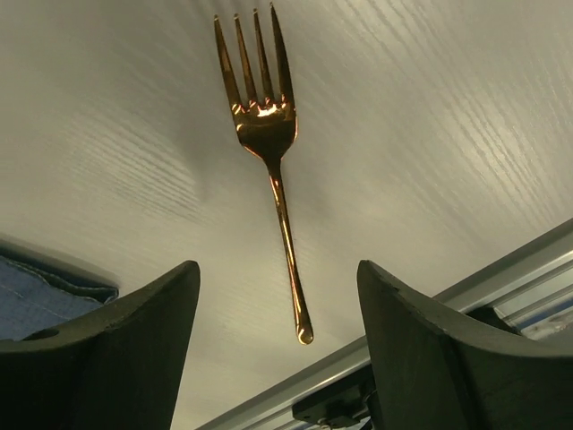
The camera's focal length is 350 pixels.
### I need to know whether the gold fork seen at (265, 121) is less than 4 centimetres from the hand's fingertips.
Nope.

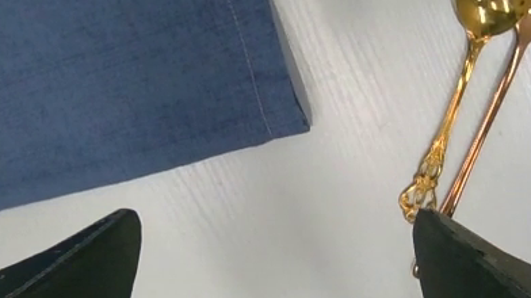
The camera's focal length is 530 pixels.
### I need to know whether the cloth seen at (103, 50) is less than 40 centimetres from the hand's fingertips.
Yep.

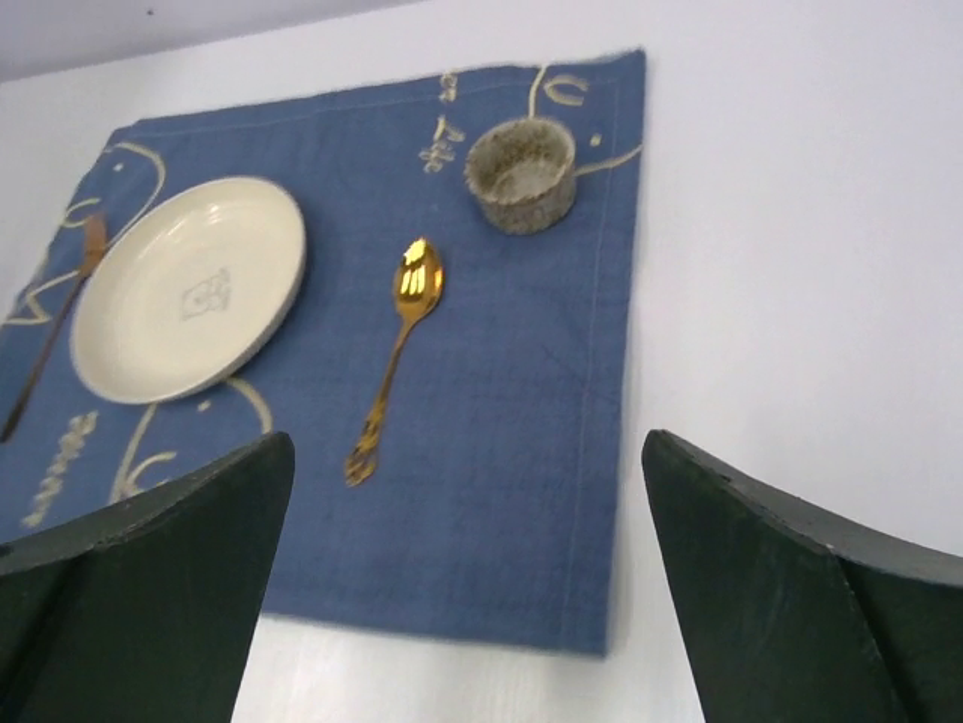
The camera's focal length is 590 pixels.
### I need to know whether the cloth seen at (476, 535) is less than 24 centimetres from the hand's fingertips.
Yep.

